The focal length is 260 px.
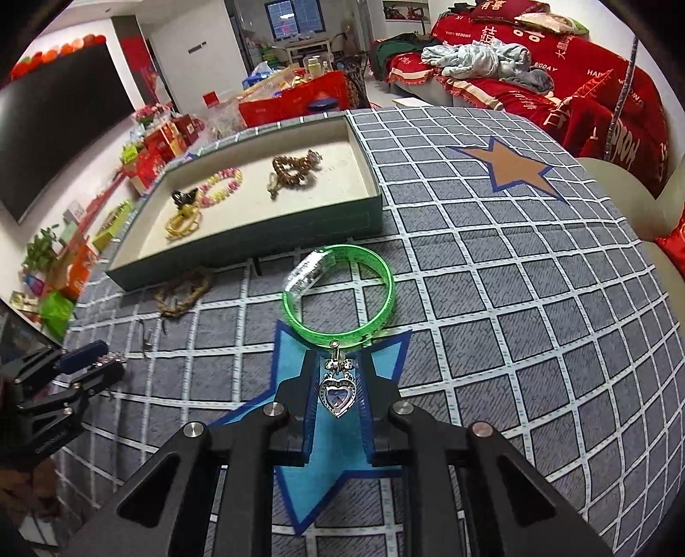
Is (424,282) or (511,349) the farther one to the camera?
(424,282)

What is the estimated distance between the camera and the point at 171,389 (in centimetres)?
15.7

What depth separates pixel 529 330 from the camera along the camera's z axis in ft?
0.455

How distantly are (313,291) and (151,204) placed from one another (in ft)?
0.959

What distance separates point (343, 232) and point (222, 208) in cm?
15.2

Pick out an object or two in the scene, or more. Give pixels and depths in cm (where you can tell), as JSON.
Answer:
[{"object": "green bangle", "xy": [343, 300]}, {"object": "purple stone", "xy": [337, 392], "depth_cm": 11.5}]

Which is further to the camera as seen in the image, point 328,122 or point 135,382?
point 328,122

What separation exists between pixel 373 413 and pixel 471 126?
0.435m

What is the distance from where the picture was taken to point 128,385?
16.3 cm

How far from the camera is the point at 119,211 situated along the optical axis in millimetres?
1305

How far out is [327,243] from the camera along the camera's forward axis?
209 millimetres

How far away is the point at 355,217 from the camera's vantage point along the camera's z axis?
0.626 feet

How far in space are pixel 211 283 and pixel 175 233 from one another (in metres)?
0.105

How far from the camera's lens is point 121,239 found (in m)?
0.233

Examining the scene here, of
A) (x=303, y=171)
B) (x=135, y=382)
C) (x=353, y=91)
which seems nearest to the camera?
(x=135, y=382)

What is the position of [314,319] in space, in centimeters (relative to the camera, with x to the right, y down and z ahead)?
(-1.4, 1.7, 17.3)

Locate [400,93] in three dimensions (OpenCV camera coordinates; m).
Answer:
(0.615, -1.871, 1.891)

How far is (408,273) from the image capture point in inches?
7.08
